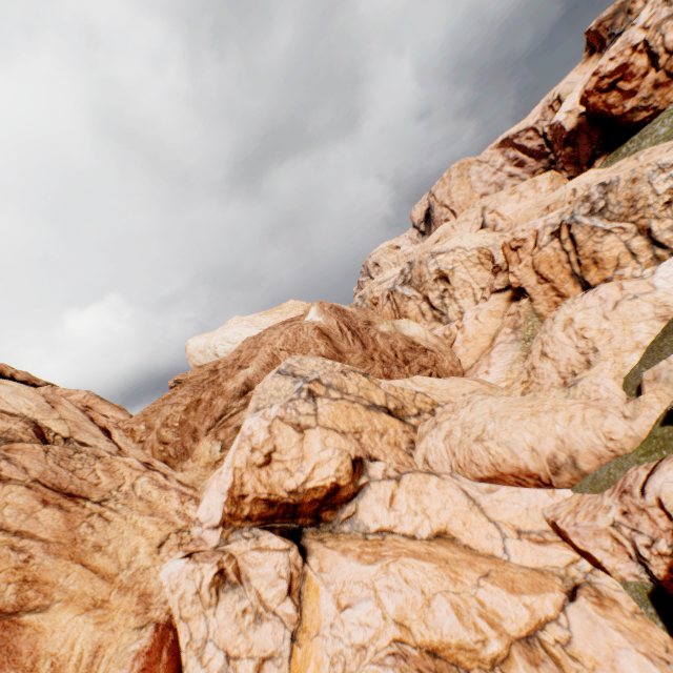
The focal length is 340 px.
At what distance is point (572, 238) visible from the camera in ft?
79.2

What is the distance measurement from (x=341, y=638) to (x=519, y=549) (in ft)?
16.4

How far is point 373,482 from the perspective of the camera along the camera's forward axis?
11312 mm

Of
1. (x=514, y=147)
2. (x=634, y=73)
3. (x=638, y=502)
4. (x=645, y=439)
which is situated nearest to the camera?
(x=638, y=502)

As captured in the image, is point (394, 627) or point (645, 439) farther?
point (645, 439)

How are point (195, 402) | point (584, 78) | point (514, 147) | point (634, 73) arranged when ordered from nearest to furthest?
1. point (195, 402)
2. point (634, 73)
3. point (584, 78)
4. point (514, 147)

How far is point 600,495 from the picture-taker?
8195 millimetres

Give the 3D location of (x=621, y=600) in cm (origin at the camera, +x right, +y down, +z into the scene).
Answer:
(585, 542, 689)

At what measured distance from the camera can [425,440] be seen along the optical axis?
13219mm

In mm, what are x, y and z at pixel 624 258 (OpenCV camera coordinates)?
(18229, -4965, 21328)

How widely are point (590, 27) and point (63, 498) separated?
99.1m

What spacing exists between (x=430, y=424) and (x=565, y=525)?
6093 millimetres

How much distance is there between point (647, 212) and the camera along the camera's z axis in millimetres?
20656

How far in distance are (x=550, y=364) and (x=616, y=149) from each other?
62715 millimetres

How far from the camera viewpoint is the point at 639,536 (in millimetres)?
6918

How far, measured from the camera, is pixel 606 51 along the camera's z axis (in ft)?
198

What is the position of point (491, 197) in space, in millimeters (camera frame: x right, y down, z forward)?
(28002, -25154, 60750)

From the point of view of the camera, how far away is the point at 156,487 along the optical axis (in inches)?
530

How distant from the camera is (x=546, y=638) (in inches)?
264

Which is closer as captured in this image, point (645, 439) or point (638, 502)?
point (638, 502)

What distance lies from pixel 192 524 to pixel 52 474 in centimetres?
503

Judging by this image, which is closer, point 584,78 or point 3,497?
point 3,497

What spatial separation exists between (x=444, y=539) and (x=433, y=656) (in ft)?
9.80
